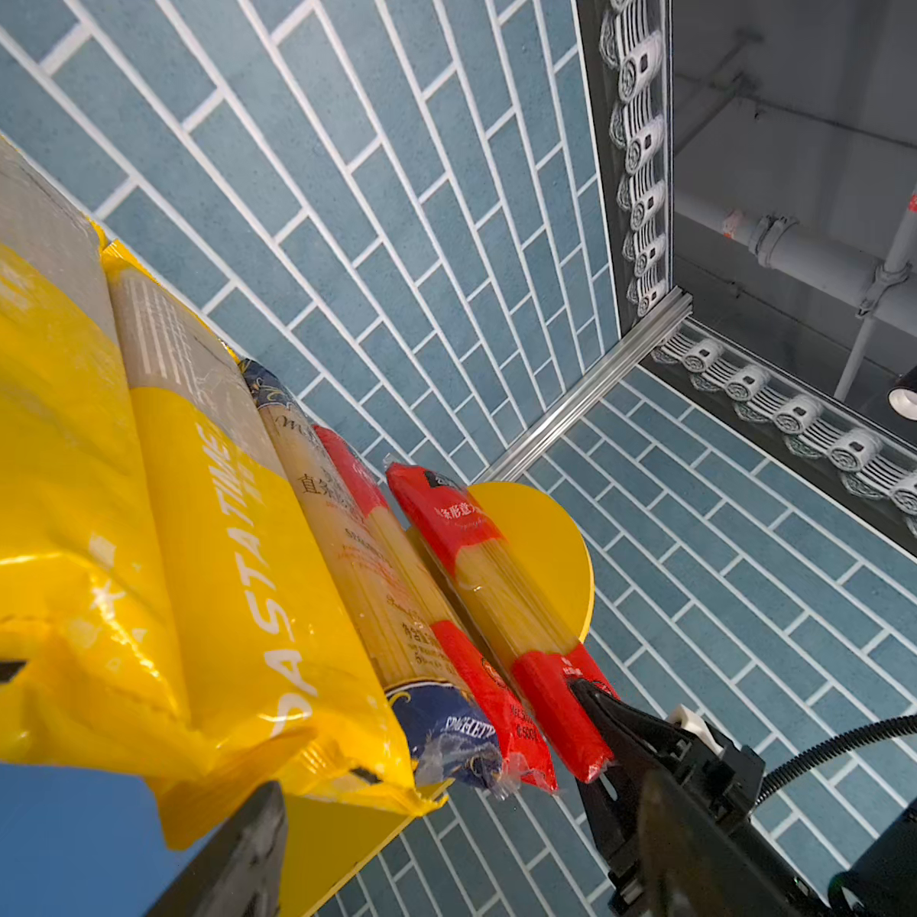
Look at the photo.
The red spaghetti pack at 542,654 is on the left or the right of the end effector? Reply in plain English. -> Relative to my fingers, the red spaghetti pack at 542,654 is on my right.
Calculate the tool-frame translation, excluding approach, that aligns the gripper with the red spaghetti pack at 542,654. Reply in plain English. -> The alignment correction needed for the red spaghetti pack at 542,654 in the gripper's own frame is 5.5 cm right and 13.8 cm down.
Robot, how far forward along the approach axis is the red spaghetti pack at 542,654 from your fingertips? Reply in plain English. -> The along-axis distance from the fingertips to the red spaghetti pack at 542,654 works out to 18.5 cm.
